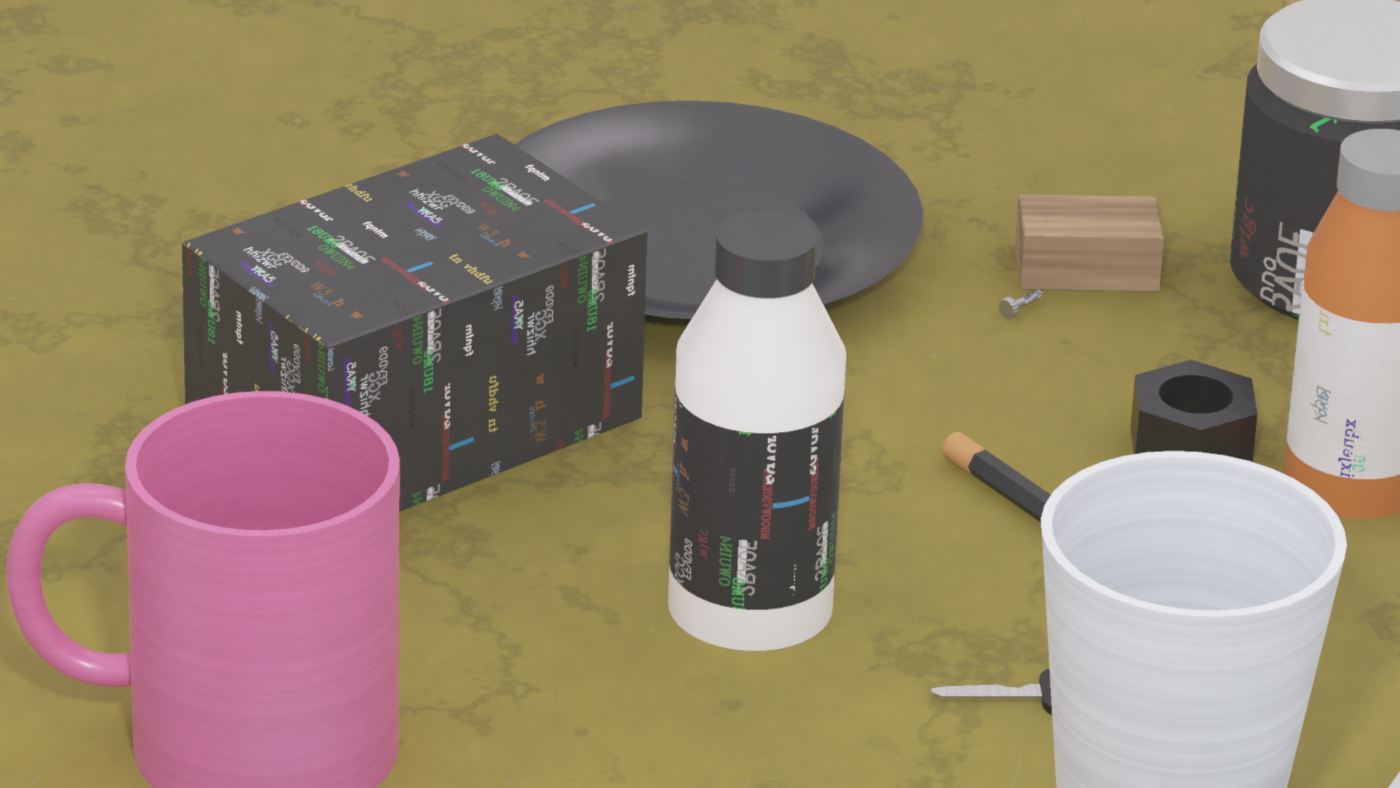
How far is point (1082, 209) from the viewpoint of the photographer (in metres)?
1.851

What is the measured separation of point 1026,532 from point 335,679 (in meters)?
0.269

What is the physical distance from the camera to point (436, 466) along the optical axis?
171.4 cm

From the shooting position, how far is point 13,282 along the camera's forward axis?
182.9cm

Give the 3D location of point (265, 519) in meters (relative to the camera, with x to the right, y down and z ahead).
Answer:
(-0.130, 0.037, 1.602)

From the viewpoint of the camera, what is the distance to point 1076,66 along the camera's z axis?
78.30 inches

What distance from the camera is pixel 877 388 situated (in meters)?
1.787

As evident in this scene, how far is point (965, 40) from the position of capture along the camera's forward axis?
6.574ft

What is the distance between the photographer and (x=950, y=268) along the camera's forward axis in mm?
1857

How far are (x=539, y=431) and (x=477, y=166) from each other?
0.303ft

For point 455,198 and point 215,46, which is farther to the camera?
point 215,46

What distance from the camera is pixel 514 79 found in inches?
77.41

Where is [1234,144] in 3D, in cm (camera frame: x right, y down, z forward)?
(19.3, -9.0, 194.1)

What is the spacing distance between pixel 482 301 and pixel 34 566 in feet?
0.638

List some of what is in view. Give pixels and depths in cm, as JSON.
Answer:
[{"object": "block", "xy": [1088, 243], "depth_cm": 183.7}, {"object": "mug", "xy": [245, 608], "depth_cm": 152.8}]

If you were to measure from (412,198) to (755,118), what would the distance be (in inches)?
8.17

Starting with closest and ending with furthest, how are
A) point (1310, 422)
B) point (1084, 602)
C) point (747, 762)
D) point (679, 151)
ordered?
point (1084, 602) < point (747, 762) < point (1310, 422) < point (679, 151)

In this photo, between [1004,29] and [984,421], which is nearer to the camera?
[984,421]
